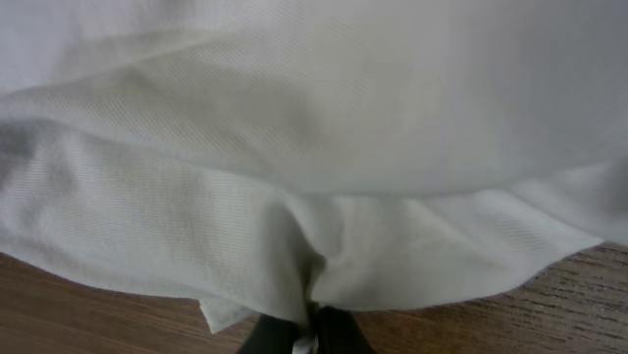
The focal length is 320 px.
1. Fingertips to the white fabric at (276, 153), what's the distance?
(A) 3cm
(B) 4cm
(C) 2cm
(B) 4cm
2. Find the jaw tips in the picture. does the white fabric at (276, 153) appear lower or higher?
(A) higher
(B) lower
(A) higher
